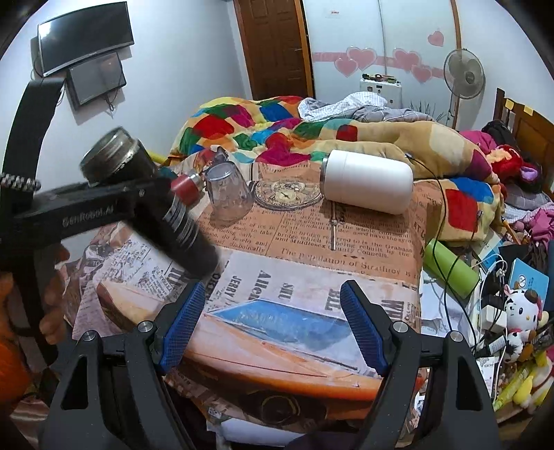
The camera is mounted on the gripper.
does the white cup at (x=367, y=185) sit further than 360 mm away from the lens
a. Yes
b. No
b.
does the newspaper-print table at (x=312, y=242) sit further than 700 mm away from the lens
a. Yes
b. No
b.
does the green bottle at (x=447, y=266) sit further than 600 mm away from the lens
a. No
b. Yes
a.
